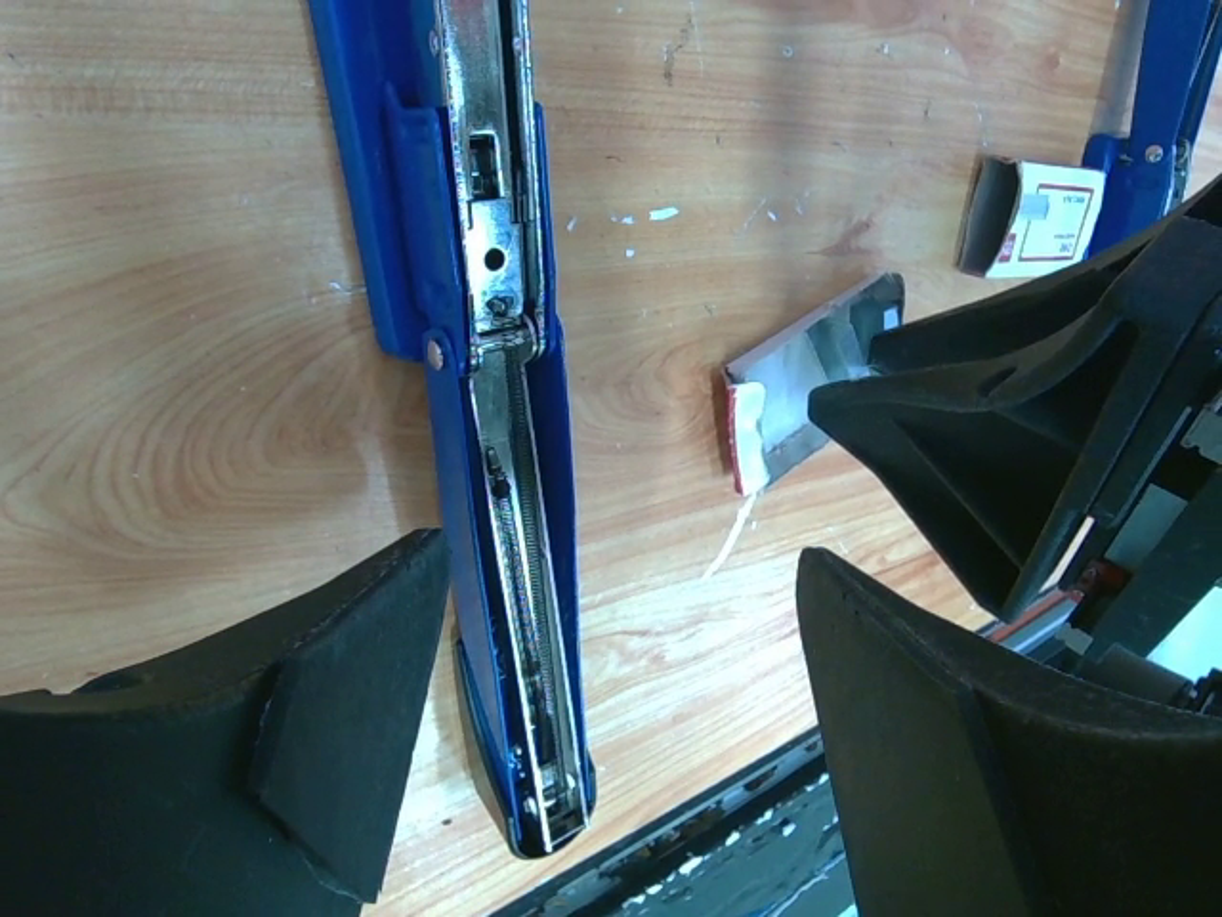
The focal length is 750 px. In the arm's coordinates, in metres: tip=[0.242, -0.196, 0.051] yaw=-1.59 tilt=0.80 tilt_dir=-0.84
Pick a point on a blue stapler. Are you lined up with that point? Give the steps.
Blue stapler: pixel (430, 86)
Where the gripper would land, going straight down: (563, 521)
Error right in the image ~ -0.026 m
Error up in the image ~ 0.085 m
Image right, in the arm's axes = (cos(yaw), sin(yaw)) = (cos(-1.59), sin(-1.59)) = (-0.019, -1.000)
Image up, in the arm's axes = (-sin(yaw), cos(yaw)) = (1.000, -0.019)
Move = error right * image right + error up * image up = -0.026 * (-0.019, -1.000) + 0.085 * (1.000, -0.019) = (0.085, 0.024) m
Goal = tip + move = (0.242, -0.196) + (0.085, 0.024) = (0.327, -0.172) m
Length of the move = sqrt(0.085**2 + 0.024**2) = 0.088 m
Lined up (within 0.02 m)? 0.088 >= 0.02, so no
